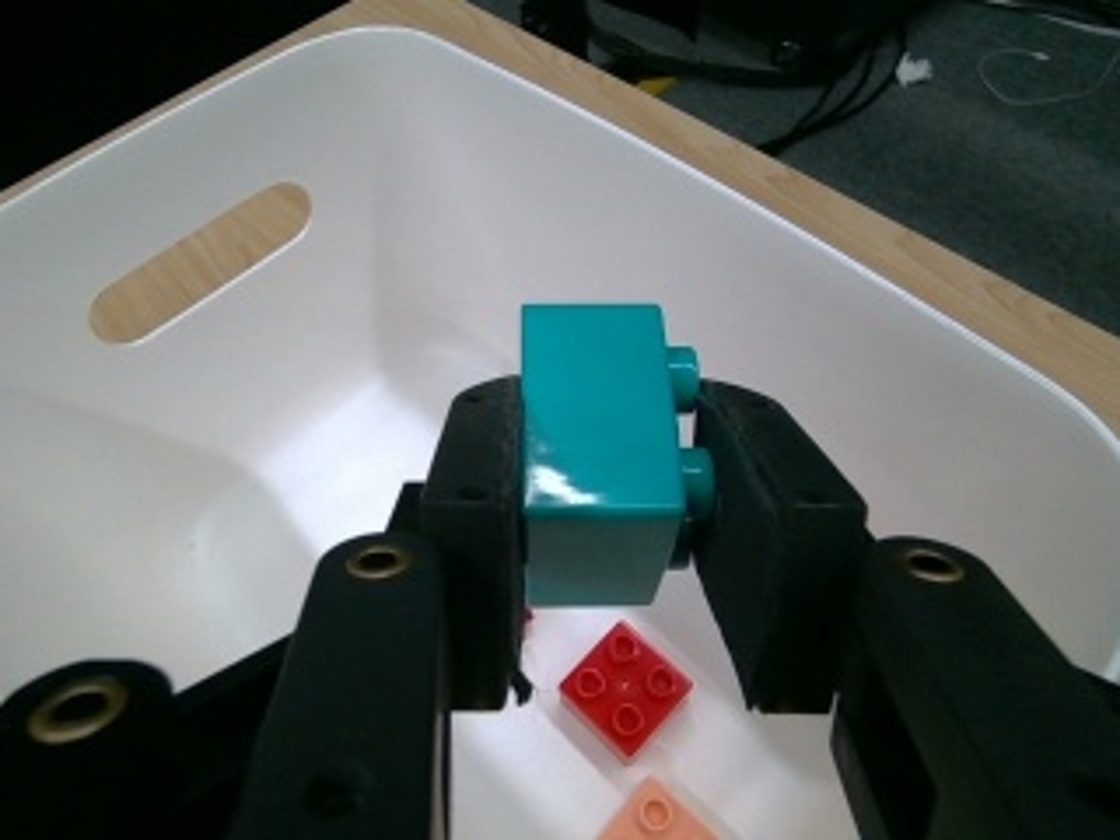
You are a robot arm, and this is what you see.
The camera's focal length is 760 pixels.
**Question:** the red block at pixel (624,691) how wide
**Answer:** about 3.0 centimetres

